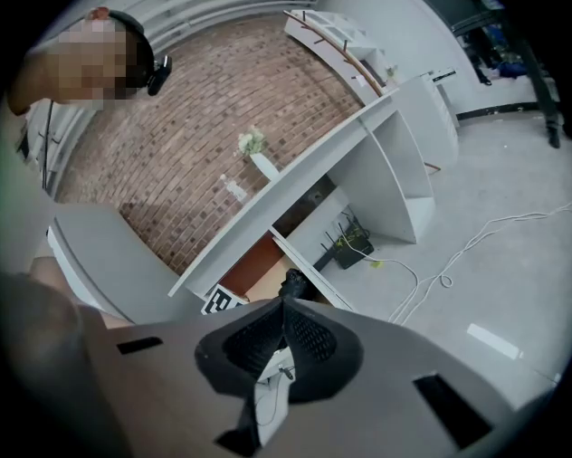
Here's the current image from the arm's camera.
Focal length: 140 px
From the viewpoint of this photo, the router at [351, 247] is 0.878 meters away.
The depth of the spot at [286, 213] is 0.903 meters.
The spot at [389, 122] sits 0.484 meters from the camera.
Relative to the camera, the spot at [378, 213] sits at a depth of 0.689 meters.
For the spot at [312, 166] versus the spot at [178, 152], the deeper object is the spot at [178, 152].
